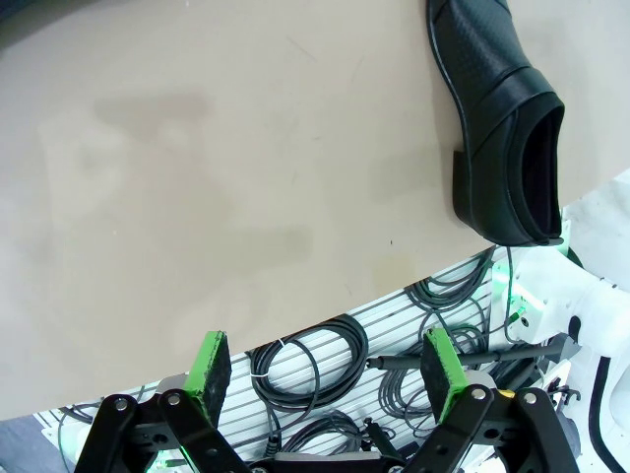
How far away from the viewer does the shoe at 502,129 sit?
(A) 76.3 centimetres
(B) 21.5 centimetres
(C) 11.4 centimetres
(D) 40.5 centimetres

B

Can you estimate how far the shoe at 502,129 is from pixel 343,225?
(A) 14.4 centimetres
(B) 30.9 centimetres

A

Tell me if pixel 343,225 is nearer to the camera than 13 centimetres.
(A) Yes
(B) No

B

